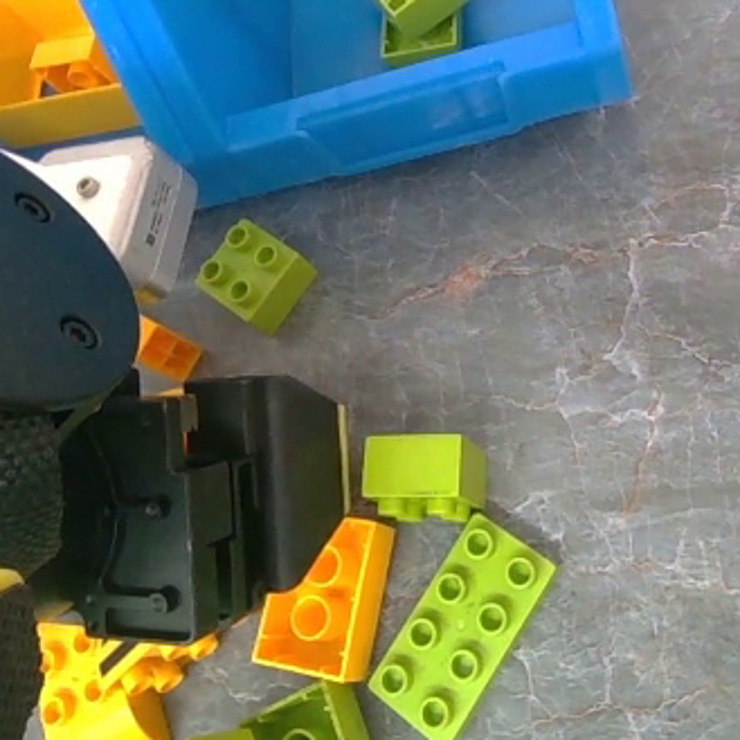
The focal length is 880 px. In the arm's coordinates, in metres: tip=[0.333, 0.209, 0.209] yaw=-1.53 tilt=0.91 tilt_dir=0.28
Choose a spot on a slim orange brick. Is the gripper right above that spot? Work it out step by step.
Slim orange brick: at (316, 626)
Spot straight below the gripper: (661, 649)
Offset right in the image ≈ -0.103 m
Offset up in the image ≈ 0.008 m
Image right, in the arm's axes = (cos(yaw), sin(yaw)) = (cos(-1.53), sin(-1.53)) = (0.041, -0.999)
Image up, in the arm's axes = (-sin(yaw), cos(yaw)) = (0.999, 0.041)
Move = offset right * image right + offset up * image up = -0.103 * (0.041, -0.999) + 0.008 * (0.999, 0.041) = (0.004, 0.103) m
New position = tip + move = (0.333, 0.209) + (0.004, 0.103) = (0.337, 0.312) m
Distance to move = sqrt(0.004^2 + 0.103^2) = 0.103 m
Lined up (within 0.02 m)? 0.103 >= 0.02, so no
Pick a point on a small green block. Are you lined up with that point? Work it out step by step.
Small green block: at (257, 275)
Spot straight below the gripper: (661, 649)
Offset right in the image ≈ -0.135 m
Offset up in the image ≈ 0.132 m
Image right, in the arm's axes = (cos(yaw), sin(yaw)) = (cos(-1.53), sin(-1.53)) = (0.041, -0.999)
Image up, in the arm's axes = (-sin(yaw), cos(yaw)) = (0.999, 0.041)
Move = offset right * image right + offset up * image up = -0.135 * (0.041, -0.999) + 0.132 * (0.999, 0.041) = (0.126, 0.140) m
New position = tip + move = (0.333, 0.209) + (0.126, 0.140) = (0.459, 0.349) m
Distance to move = sqrt(0.126^2 + 0.140^2) = 0.188 m
Lined up (within 0.02 m)? 0.188 >= 0.02, so no
